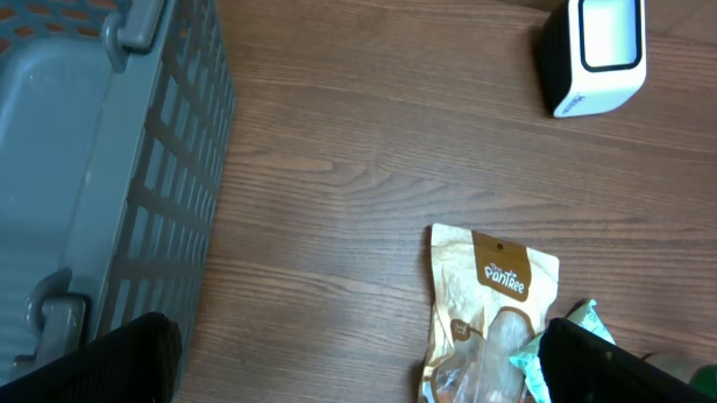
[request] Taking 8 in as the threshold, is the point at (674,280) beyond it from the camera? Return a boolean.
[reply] true
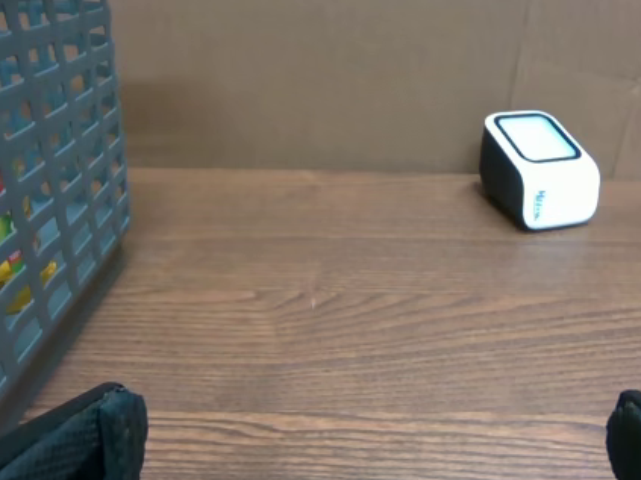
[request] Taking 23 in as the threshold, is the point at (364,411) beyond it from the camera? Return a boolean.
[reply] false
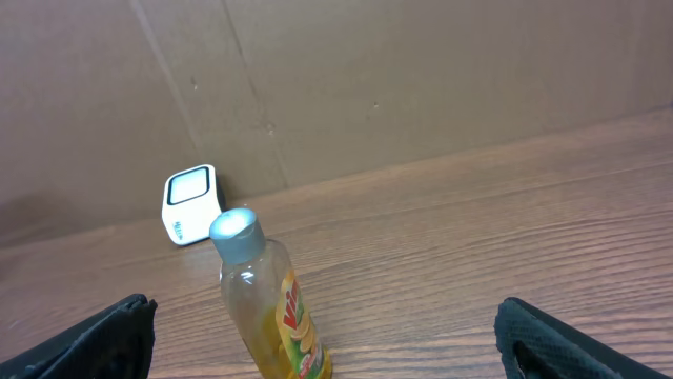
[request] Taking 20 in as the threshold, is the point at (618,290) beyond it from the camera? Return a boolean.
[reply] false
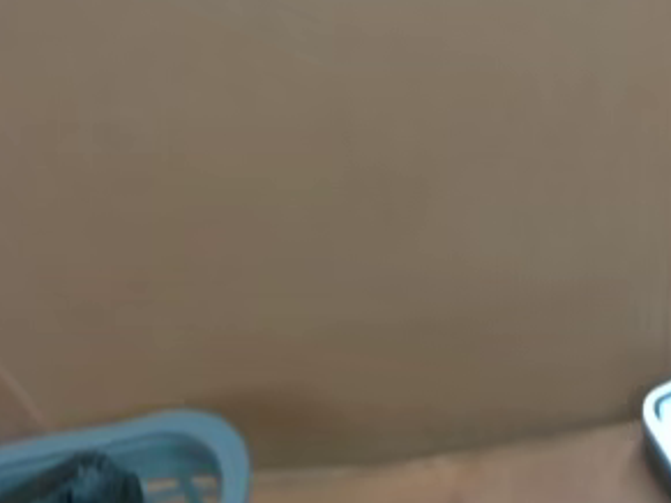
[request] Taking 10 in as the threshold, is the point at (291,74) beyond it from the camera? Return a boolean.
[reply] true
